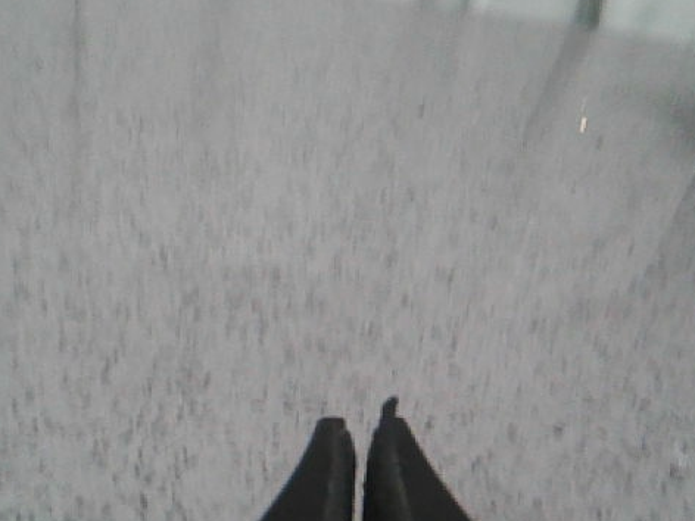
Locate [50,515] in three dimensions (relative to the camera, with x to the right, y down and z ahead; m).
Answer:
(-0.061, 0.053, 0.153)

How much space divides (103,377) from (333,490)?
0.380 ft

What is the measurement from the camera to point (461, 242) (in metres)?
0.274

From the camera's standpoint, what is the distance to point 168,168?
11.15 inches

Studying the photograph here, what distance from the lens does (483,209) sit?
11.74 inches

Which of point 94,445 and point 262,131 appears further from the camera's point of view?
point 262,131

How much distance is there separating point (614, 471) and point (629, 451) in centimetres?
1.0

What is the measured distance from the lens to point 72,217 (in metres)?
0.244

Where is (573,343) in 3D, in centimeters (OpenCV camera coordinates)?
(7.2, 2.7, 23.1)

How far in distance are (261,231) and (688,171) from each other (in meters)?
0.235

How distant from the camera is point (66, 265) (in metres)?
0.222

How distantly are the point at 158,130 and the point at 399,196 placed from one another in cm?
10.6

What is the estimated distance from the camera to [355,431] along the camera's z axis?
0.106 meters

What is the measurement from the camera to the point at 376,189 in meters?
0.297

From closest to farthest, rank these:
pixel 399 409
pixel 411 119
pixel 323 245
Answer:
pixel 399 409 < pixel 323 245 < pixel 411 119

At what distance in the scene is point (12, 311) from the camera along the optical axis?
0.663 ft

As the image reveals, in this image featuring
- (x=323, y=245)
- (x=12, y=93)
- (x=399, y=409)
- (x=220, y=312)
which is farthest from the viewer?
(x=12, y=93)

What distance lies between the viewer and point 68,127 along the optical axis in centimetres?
29.7

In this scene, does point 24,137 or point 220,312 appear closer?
point 220,312

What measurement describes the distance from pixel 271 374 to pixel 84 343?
1.98 inches

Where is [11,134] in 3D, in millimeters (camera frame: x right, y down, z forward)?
(-129, -48, 284)

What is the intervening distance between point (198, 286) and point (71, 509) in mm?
84

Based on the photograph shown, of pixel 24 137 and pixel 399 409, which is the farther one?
pixel 24 137
